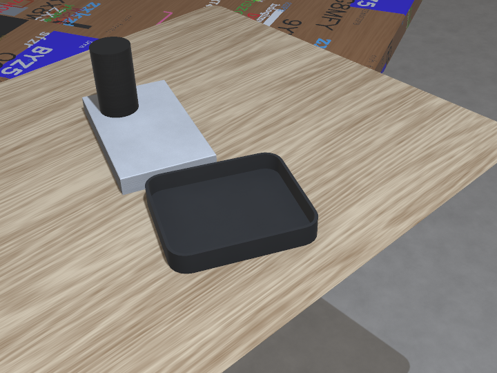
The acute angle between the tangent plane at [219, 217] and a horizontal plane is 0 degrees.
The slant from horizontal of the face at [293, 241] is 90 degrees.
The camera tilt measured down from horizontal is 37 degrees.
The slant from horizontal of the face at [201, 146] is 0 degrees.
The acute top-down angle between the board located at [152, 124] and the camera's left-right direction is 67 degrees.
